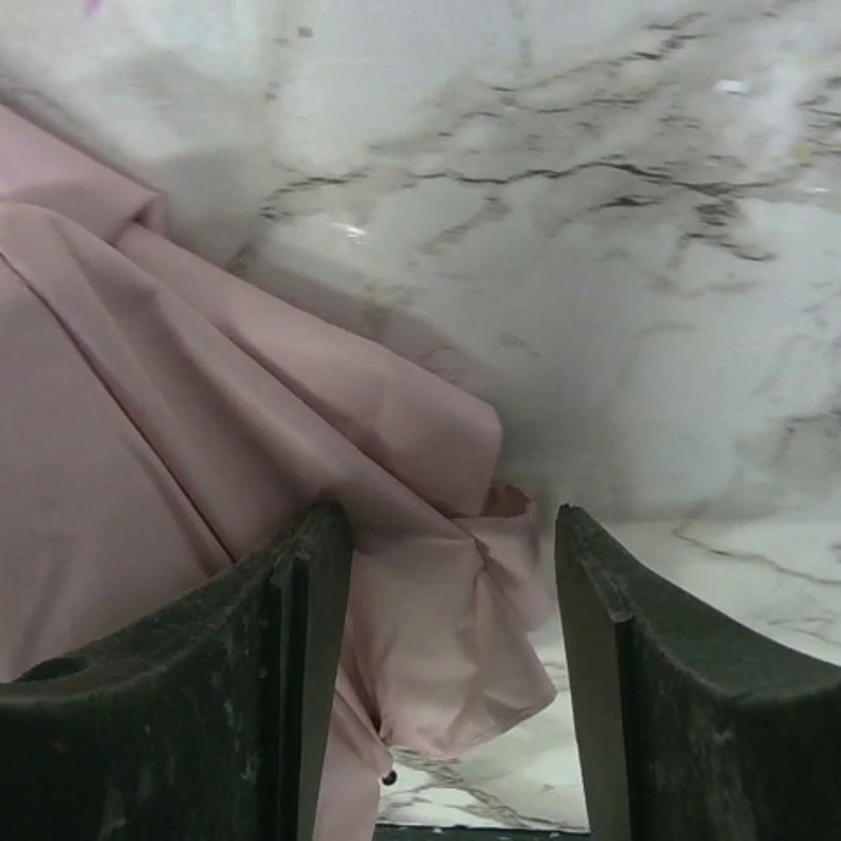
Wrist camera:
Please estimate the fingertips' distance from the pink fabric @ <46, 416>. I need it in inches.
approx. 2.9 inches
